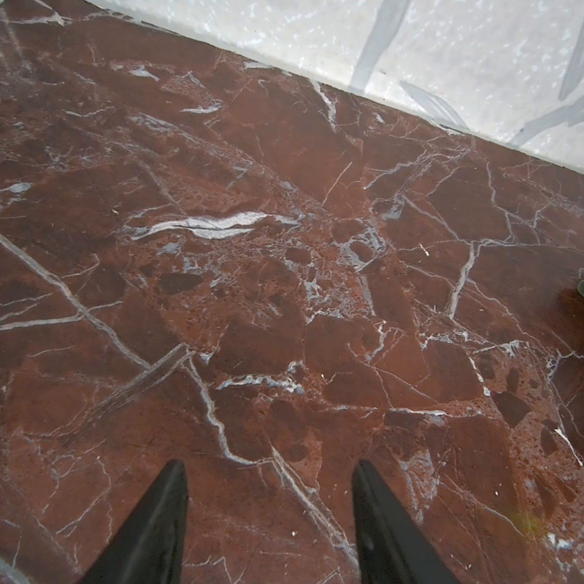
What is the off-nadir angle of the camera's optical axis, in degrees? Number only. 28
